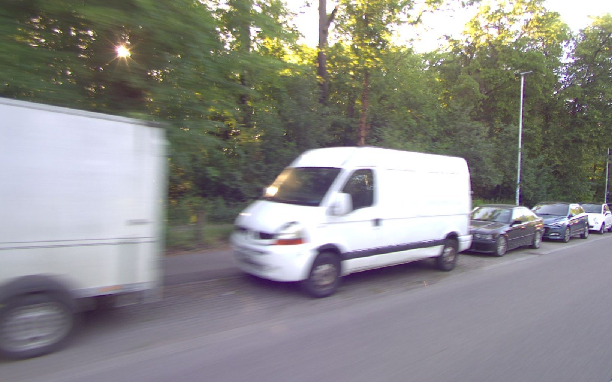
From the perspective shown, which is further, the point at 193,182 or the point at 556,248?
the point at 193,182

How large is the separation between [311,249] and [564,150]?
36445 mm

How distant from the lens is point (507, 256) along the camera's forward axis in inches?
383

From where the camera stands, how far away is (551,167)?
28.7m

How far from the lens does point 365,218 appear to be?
6267 millimetres

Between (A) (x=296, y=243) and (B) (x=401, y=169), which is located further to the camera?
(B) (x=401, y=169)

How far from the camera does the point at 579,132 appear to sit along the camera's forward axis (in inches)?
1146

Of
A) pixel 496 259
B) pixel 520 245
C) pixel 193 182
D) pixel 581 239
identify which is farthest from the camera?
pixel 193 182

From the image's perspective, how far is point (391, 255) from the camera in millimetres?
6697

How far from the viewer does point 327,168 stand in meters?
6.27

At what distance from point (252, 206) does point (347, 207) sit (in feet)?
5.77

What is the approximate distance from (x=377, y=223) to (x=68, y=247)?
14.7 ft

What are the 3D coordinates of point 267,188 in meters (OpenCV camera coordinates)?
(-0.74, -0.04, 7.28)

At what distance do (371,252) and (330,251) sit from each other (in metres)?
0.69

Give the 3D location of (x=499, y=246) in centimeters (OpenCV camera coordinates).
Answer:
(519, 143, 976)

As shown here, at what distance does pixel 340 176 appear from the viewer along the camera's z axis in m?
6.00

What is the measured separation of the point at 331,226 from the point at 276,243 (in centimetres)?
90

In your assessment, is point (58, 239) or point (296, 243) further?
point (296, 243)

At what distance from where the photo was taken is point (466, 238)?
8184mm

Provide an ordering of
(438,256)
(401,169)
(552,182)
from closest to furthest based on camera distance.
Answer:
(401,169) < (438,256) < (552,182)

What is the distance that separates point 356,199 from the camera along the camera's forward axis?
6.54 meters

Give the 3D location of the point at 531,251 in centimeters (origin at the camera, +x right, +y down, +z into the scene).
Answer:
(667, 172, 1073)

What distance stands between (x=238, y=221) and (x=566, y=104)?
130ft
